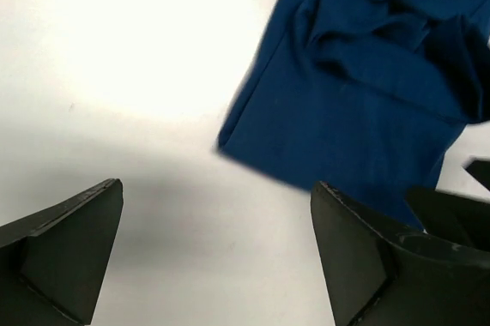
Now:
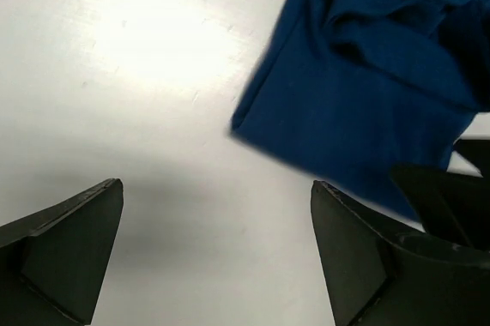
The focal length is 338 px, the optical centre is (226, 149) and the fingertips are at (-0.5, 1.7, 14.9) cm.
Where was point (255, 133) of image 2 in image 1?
[242, 150]
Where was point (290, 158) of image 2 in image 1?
[277, 174]
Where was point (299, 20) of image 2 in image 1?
[282, 38]
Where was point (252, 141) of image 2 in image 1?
[238, 158]
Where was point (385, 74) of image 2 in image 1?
[371, 89]
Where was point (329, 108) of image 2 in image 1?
[316, 124]
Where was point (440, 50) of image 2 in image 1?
[426, 64]
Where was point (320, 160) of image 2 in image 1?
[307, 176]
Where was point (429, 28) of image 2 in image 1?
[413, 44]
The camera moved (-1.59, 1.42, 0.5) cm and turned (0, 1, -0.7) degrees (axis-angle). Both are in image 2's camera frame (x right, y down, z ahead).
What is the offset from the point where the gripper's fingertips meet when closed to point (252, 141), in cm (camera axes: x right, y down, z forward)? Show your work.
Same point in image 1: (238, 158)
Lens distortion: small
Without the rotation = (238, 158) rotated by (0, -1, 0.7) degrees = (232, 158)
Shift in x = 232 - 252 = -20 px
Pixels from centre = 232 - 226 = 6 px
Depth = (focal length · move right - pixels from centre · move ahead) / shift = (338 · (-1.59) - 6 · 0.5) / (-20) = (-537.42 - 3) / (-20) = -540.42 / (-20) = 27.0 cm
Right of the camera = (x - centre x) · depth / focal length = (252 - 226) · 27.0 / 338 = 2.1 cm
Down from the camera = (y - centre y) · depth / focal length = (141 - 149) · 27.0 / 338 = -0.6 cm
From the fingertips = (right, down, depth) - fingertips = (2.1, -0.6, 27.0) - (-0.5, 1.7, 14.9) = (2.6, -2.3, 12.1) cm
Between the fingers? no
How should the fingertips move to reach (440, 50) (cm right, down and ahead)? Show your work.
Same point in image 1: (426, 64)
Lens distortion: small
Without the rotation = (426, 64) rotated by (0, -1, 0.7) degrees = (419, 67)
Shift in x = 419 - 440 = -21 px
Pixels from centre = 419 - 226 = 193 px
Depth = (focal length · move right - pixels from centre · move ahead) / shift = (338 · (-1.59) - 193 · 0.5) / (-21) = (-537.42 - 96.5) / (-21) = -633.92 / (-21) = 30.2 cm
Right of the camera ≈ 19.4 cm
Down from the camera ≈ -9.0 cm
From the fingertips = (right, down, depth) - fingertips = (19.4, -9.0, 30.2) - (-0.5, 1.7, 14.9) = (19.9, -10.7, 15.3) cm
Between the fingers? no
